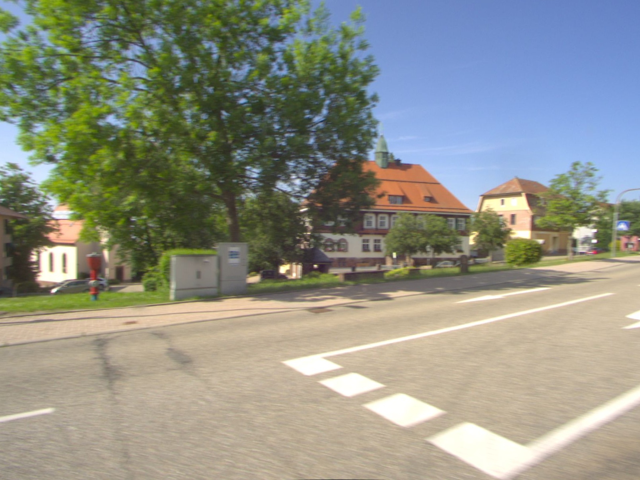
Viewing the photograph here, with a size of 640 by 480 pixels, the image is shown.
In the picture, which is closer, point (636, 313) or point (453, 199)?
point (636, 313)

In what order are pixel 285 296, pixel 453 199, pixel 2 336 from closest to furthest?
pixel 2 336
pixel 285 296
pixel 453 199

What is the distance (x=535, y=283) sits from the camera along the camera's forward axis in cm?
1373

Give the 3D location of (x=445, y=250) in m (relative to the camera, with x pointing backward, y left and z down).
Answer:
(-54.65, -17.70, 1.37)

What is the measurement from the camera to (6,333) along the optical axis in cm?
685

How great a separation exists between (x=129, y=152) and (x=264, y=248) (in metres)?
35.2

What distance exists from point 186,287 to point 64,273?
83.1 meters

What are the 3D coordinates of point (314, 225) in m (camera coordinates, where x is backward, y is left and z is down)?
(-16.40, 0.20, -0.60)

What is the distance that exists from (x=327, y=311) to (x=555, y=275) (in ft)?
43.4

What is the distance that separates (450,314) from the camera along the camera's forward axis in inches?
312

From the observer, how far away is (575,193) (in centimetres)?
2591

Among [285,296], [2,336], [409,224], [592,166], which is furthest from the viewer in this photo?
[409,224]

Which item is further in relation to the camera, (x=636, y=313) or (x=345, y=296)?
(x=345, y=296)

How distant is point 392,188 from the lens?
64.4 m

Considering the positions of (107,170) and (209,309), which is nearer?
(209,309)

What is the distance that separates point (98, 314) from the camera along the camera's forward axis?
8.27 meters

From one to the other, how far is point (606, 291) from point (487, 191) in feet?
220

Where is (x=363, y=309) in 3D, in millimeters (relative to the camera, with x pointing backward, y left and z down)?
(-8747, -988, 1501)

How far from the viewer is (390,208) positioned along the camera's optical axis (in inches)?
2410

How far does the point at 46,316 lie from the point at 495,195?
7411 cm

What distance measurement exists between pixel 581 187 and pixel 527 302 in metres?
20.6

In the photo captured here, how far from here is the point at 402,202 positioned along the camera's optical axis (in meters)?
63.1

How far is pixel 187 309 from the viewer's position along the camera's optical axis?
8.72 m
